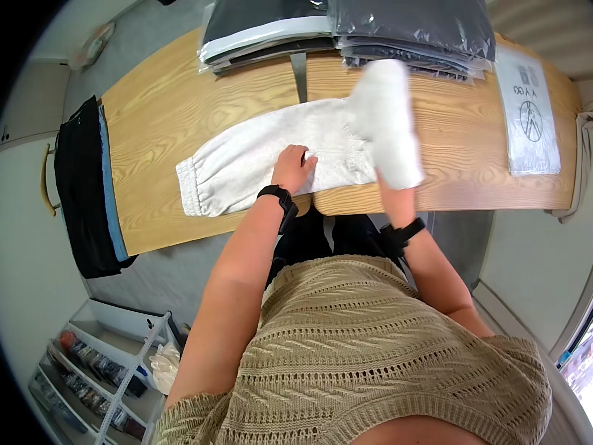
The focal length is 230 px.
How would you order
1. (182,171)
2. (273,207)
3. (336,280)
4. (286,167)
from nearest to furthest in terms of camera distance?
(336,280) → (273,207) → (286,167) → (182,171)

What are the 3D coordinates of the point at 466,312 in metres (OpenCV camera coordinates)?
(0.265, 0.143, 0.265)

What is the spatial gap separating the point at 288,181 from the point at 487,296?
1412mm

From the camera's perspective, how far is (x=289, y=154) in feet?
1.50

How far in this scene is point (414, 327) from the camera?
7.52 inches

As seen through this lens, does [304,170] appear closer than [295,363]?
No

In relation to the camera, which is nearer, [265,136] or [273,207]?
[273,207]

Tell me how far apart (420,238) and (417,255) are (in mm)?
29

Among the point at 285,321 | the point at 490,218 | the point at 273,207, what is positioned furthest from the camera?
the point at 490,218

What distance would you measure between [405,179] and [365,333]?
20.7 centimetres

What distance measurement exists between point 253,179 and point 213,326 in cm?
35.2

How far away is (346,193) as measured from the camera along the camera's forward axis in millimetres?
506

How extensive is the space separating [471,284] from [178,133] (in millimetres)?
1948

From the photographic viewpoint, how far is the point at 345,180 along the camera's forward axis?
1.558 feet

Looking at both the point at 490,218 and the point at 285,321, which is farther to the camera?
the point at 490,218

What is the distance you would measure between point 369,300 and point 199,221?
19.35 inches

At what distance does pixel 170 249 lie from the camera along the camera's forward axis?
4.593 feet

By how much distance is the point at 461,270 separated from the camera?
4.405ft

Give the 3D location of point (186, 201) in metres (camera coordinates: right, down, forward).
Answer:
(-0.267, -0.051, 0.504)

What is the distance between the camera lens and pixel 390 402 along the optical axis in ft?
0.42

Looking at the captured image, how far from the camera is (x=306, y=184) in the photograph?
0.48m

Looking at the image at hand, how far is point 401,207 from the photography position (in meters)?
0.35

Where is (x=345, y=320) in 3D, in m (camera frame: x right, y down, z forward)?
(0.049, 0.101, 0.216)
